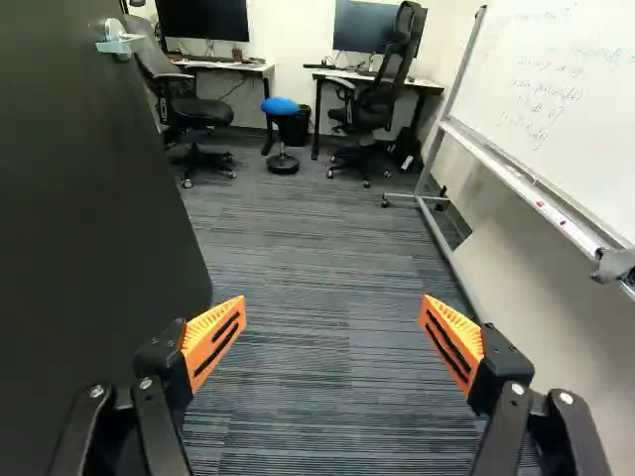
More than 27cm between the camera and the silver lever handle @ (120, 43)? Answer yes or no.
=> yes
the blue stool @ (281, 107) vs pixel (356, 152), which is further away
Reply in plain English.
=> Pixel (356, 152), I'd say.
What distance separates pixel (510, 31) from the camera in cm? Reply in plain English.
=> I'd say 101.2cm.
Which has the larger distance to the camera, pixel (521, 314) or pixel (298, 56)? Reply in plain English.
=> That's pixel (298, 56).
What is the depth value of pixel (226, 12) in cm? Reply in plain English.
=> 209.3cm.
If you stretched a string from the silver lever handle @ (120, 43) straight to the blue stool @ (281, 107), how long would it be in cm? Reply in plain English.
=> Looks like 159.4cm.
